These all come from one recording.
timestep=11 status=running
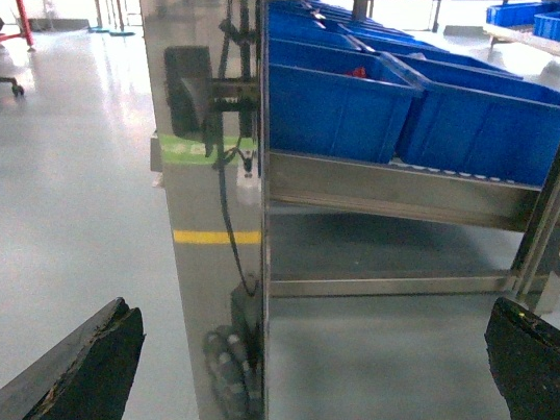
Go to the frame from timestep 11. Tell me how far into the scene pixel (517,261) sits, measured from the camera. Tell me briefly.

Somewhere near 92.0 centimeters.

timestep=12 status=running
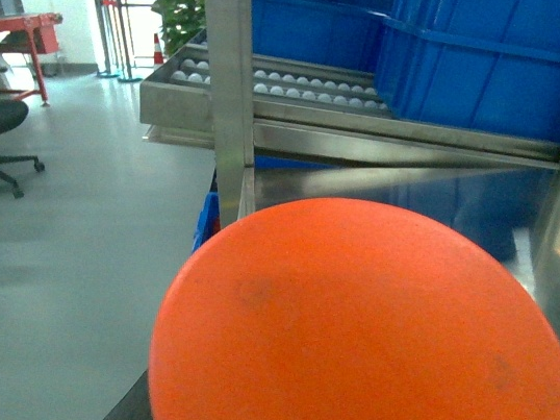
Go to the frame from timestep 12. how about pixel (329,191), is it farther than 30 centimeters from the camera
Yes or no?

Yes.

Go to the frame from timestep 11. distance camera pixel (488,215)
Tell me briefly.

Close to 88.3 centimeters.

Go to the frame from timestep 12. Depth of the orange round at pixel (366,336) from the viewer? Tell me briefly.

I'd say 6.2 centimeters.

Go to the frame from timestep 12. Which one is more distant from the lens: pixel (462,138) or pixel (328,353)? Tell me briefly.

The more distant is pixel (462,138).

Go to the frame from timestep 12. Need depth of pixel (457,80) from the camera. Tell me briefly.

76.9 centimeters.

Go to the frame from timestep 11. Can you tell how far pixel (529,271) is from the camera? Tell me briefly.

Close to 87.9 centimeters.

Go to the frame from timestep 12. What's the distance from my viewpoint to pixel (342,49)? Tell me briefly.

The camera is 119.0 centimeters from pixel (342,49).

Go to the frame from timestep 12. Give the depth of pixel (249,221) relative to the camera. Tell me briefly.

About 8.1 centimeters.

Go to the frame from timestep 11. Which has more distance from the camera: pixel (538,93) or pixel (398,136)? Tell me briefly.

Pixel (538,93) is the farther one.

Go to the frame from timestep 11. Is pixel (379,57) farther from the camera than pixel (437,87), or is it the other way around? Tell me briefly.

Pixel (379,57) is deeper.

